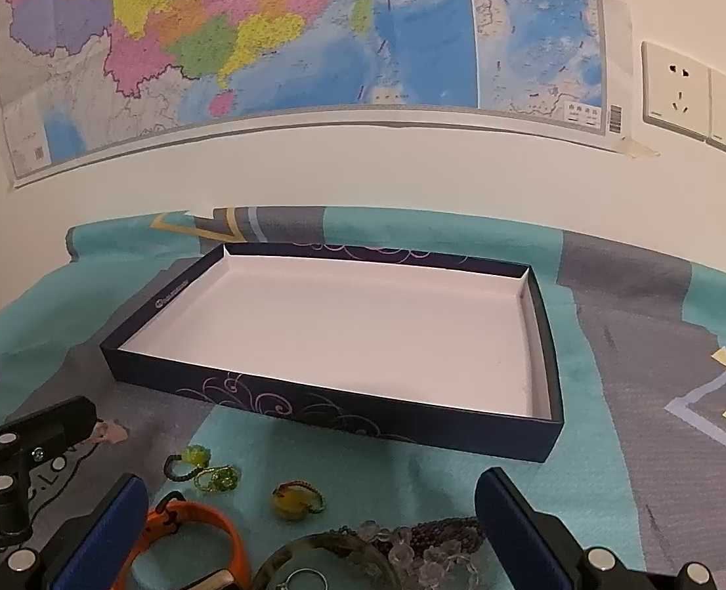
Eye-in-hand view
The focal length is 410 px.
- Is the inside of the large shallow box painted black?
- No, it's white.
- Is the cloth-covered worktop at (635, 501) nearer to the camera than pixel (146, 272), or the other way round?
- the cloth-covered worktop at (635, 501)
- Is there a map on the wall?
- Yes, there is.
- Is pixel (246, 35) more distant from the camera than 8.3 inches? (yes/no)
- yes
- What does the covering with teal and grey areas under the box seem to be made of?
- It seems to be made of fabric.
